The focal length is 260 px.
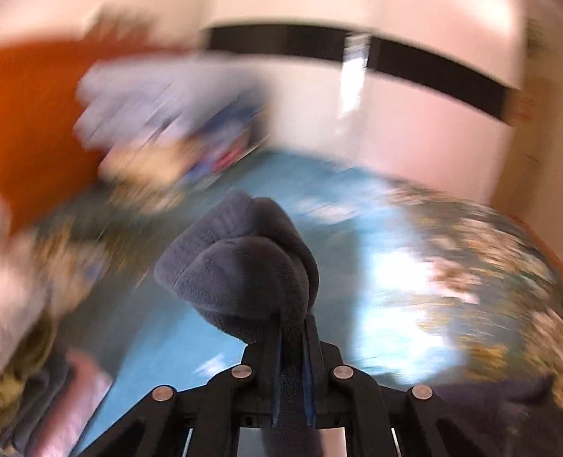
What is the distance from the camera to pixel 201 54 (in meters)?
1.428

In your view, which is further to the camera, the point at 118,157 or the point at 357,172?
the point at 357,172

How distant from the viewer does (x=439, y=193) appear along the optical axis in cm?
118.2

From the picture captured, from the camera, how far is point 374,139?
58.26 inches

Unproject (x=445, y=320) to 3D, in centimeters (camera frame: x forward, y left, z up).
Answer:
(38.7, -31.0, -16.6)

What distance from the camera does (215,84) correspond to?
718mm

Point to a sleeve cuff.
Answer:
(242,269)

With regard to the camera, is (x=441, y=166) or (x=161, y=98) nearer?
(x=161, y=98)

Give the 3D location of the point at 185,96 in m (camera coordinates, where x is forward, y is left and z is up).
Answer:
(0.597, 0.261, 0.363)

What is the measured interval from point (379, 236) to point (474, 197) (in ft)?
4.532

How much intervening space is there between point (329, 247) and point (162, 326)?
39.2 centimetres

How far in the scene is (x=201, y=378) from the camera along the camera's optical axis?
0.902 feet

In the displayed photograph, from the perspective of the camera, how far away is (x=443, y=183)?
57.90 inches

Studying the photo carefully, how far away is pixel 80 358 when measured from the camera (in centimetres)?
21.7

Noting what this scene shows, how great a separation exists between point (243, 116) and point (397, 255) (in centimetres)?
87.7

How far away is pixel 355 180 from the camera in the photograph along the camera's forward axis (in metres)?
1.104

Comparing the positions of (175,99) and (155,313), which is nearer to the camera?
(155,313)

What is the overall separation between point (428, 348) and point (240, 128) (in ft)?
3.480
